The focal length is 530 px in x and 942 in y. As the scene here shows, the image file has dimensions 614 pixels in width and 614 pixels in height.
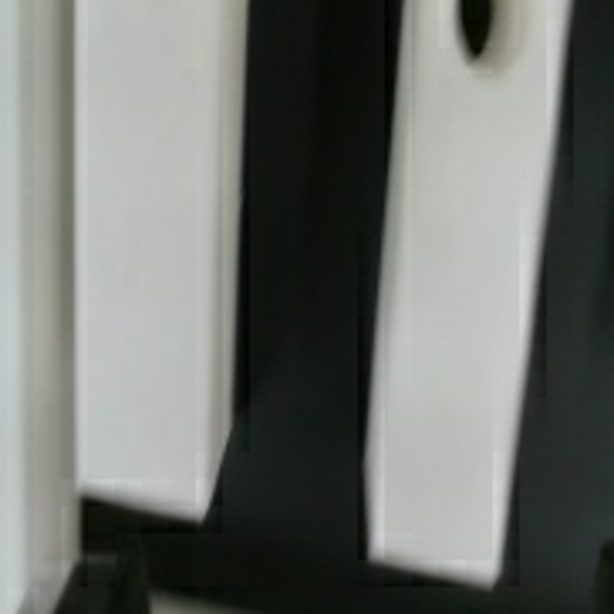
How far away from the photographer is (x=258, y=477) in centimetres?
15.8

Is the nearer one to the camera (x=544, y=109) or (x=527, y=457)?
(x=544, y=109)

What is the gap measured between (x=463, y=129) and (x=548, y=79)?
0.02m

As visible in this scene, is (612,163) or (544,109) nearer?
(544,109)

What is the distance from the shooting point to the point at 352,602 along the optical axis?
16.2 cm

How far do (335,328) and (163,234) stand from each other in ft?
0.17

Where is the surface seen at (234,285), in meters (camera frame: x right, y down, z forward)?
(-0.020, -0.003, 0.146)

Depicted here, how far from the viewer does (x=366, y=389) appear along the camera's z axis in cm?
15.1

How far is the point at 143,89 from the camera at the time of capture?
0.12 metres

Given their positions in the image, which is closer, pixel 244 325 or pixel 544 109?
pixel 544 109

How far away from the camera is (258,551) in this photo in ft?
0.53

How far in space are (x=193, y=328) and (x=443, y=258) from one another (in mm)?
57

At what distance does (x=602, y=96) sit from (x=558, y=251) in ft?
0.08

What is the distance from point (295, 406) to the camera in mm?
154

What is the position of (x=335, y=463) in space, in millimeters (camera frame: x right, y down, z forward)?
(8, 26, 155)

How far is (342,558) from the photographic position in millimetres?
160

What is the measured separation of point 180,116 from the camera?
116mm

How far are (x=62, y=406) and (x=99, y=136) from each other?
0.05 meters

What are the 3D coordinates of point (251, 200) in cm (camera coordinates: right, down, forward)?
(-1.5, -1.6, 14.6)

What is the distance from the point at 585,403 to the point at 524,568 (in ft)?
0.11

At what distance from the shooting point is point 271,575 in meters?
0.16
